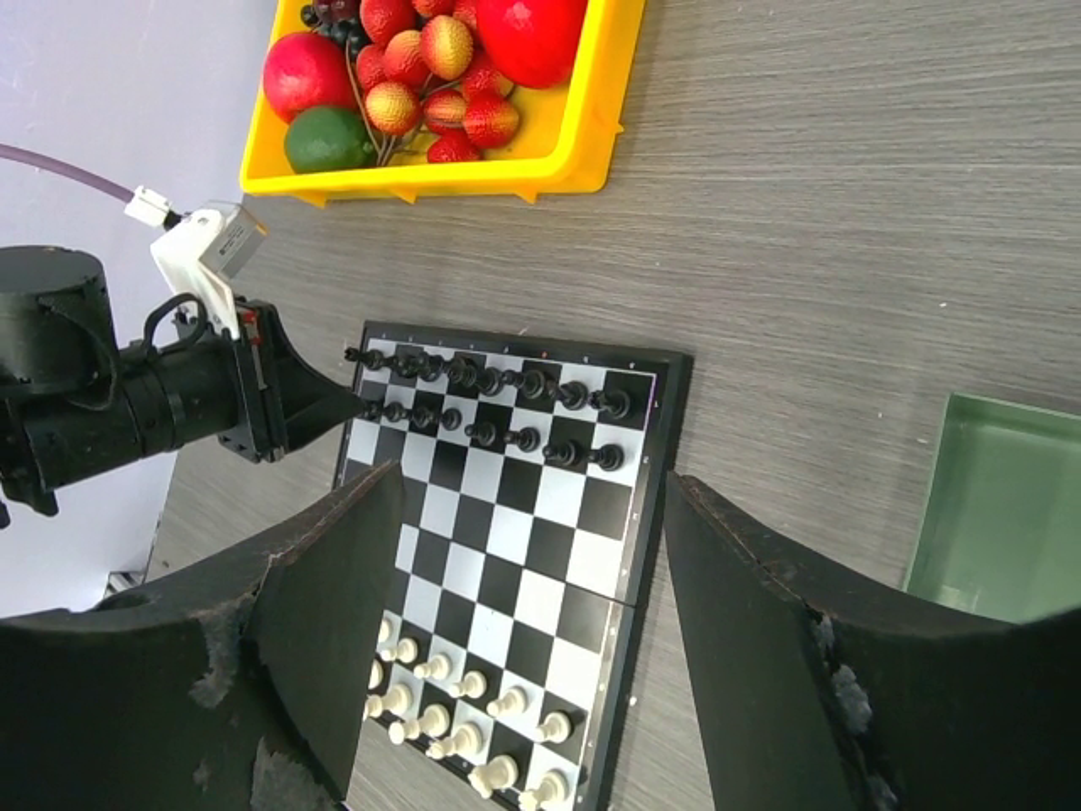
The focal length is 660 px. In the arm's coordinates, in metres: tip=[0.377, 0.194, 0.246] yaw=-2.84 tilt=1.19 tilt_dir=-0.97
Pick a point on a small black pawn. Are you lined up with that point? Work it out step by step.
Small black pawn: pixel (605, 457)
Where the gripper would land if lowered straight down: (807, 521)
Offset right in the image ≈ -0.103 m
Offset up in the image ≈ 0.037 m
Image right, in the arm's axes = (cos(yaw), sin(yaw)) = (cos(-2.84), sin(-2.84)) = (-0.955, -0.297)
Image up, in the arm's axes = (-sin(yaw), cos(yaw)) = (0.297, -0.955)
Move = offset right * image right + offset up * image up = -0.103 * (-0.955, -0.297) + 0.037 * (0.297, -0.955) = (0.109, -0.005) m
New position = tip + move = (0.377, 0.194) + (0.109, -0.005) = (0.486, 0.189) m
Distance to move = sqrt(0.109^2 + (-0.005)^2) = 0.109 m
Lined up (within 0.02 m)? 0.109 >= 0.02, so no
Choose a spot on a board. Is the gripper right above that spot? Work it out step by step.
Board: pixel (524, 566)
Where the gripper would land if lowered straight down: (807, 521)
Offset right in the image ≈ -0.165 m
Offset up in the image ≈ -0.024 m
Image right, in the arm's axes = (cos(yaw), sin(yaw)) = (cos(-2.84), sin(-2.84)) = (-0.955, -0.297)
Image up, in the arm's axes = (-sin(yaw), cos(yaw)) = (0.297, -0.955)
Move = offset right * image right + offset up * image up = -0.165 * (-0.955, -0.297) + (-0.024) * (0.297, -0.955) = (0.150, 0.072) m
New position = tip + move = (0.377, 0.194) + (0.150, 0.072) = (0.527, 0.266) m
Distance to move = sqrt(0.150^2 + 0.072^2) = 0.166 m
Lined up (within 0.02 m)? 0.166 >= 0.02, so no
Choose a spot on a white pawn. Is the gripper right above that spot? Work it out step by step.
White pawn: pixel (497, 776)
Where the gripper would land if lowered straight down: (807, 521)
Offset right in the image ≈ -0.180 m
Offset up in the image ≈ -0.143 m
Image right, in the arm's axes = (cos(yaw), sin(yaw)) = (cos(-2.84), sin(-2.84)) = (-0.955, -0.297)
Image up, in the arm's axes = (-sin(yaw), cos(yaw)) = (0.297, -0.955)
Move = offset right * image right + offset up * image up = -0.180 * (-0.955, -0.297) + (-0.143) * (0.297, -0.955) = (0.129, 0.190) m
New position = tip + move = (0.377, 0.194) + (0.129, 0.190) = (0.506, 0.384) m
Distance to move = sqrt(0.129^2 + 0.190^2) = 0.230 m
Lined up (within 0.02 m)? 0.230 >= 0.02, so no
